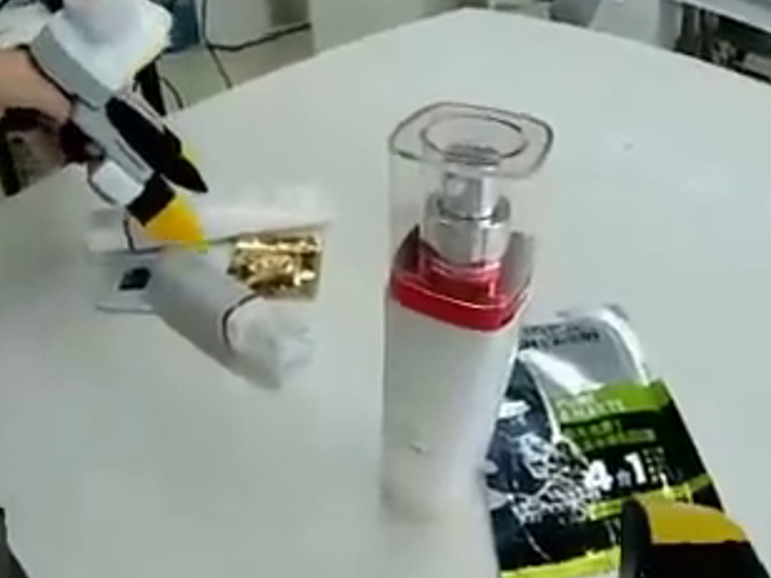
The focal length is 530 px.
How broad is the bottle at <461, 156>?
0.038 metres.

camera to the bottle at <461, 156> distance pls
0.123 metres.

